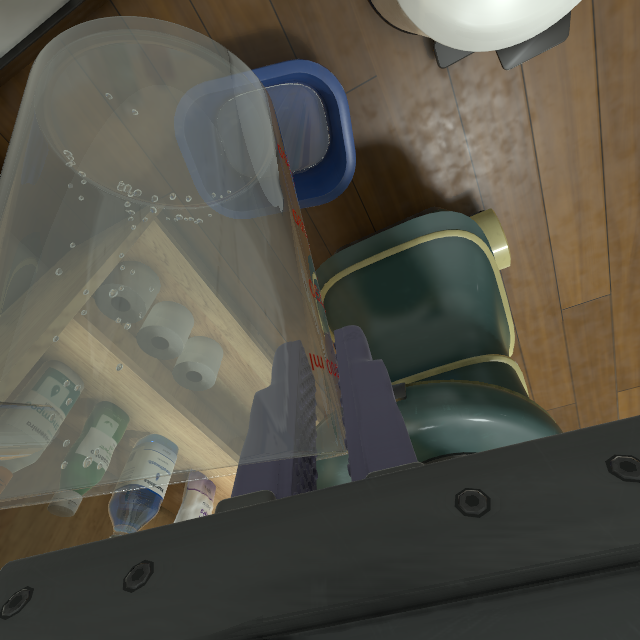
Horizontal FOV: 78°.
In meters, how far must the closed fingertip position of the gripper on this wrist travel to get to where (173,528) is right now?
0.09

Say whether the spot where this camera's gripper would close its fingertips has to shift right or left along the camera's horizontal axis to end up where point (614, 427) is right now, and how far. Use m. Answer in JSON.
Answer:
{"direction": "right", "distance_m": 0.042}

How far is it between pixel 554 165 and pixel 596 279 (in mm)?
363

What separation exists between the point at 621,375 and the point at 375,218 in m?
0.98

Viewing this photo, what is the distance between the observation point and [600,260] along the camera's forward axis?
996 mm

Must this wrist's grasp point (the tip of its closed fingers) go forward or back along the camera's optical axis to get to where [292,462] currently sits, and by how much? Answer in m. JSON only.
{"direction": "back", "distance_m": 0.062}

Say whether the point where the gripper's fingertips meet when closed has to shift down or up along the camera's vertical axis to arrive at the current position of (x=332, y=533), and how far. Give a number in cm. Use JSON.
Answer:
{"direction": "down", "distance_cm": 1.7}

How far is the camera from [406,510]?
5.6 cm

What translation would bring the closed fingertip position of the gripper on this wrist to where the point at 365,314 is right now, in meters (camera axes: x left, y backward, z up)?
(-0.086, -0.604, 0.025)

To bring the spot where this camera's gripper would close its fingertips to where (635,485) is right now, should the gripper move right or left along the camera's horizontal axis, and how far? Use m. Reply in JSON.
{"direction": "right", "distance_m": 0.038}

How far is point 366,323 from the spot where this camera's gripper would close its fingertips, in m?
0.61

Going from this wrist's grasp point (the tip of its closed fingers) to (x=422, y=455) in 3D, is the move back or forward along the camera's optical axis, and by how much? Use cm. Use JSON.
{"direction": "forward", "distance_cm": 28.2}

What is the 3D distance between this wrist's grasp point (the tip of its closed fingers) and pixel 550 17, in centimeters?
47.9

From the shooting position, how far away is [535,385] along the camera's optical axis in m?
1.29

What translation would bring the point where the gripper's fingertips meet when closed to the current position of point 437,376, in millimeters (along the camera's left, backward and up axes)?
(-200, -520, -83)

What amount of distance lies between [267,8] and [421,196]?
47.0cm

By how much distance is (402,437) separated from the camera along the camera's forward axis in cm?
8.7

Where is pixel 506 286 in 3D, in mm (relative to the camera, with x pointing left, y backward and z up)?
(-500, -1049, 90)

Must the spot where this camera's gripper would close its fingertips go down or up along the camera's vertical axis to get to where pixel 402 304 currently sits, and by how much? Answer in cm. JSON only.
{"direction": "up", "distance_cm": 4.3}

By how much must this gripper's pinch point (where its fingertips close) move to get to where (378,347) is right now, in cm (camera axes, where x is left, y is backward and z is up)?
(-11.1, -60.4, -3.9)
